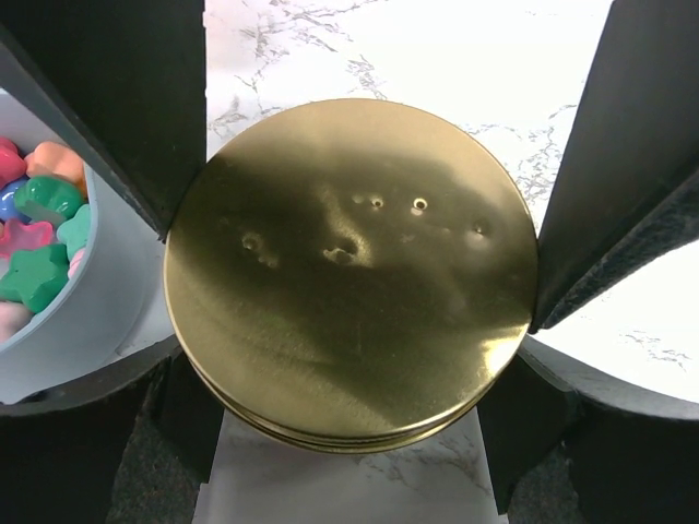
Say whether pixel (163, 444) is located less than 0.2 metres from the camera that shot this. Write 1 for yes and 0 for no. 1
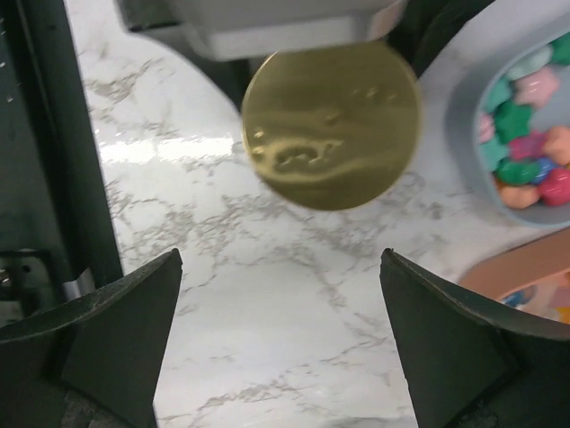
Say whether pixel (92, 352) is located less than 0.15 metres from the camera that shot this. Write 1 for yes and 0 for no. 1
